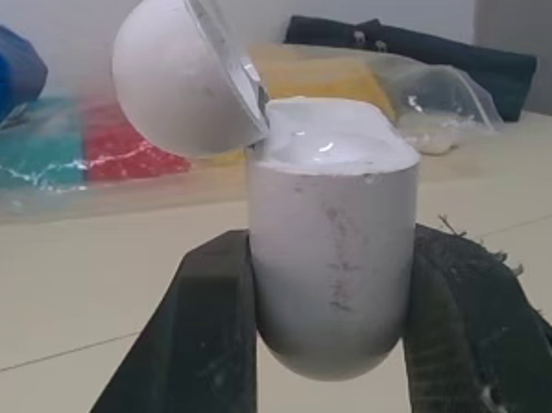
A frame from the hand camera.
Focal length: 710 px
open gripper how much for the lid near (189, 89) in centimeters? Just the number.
1.7
